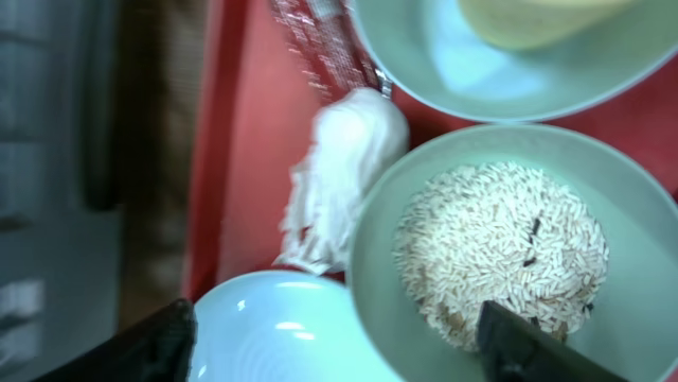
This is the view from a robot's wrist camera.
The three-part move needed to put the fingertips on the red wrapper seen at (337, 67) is 0 millimetres to the right, 55 millimetres up and 118 millimetres forward.
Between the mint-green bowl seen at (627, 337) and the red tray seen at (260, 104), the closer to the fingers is the mint-green bowl.
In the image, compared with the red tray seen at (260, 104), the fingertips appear lower.
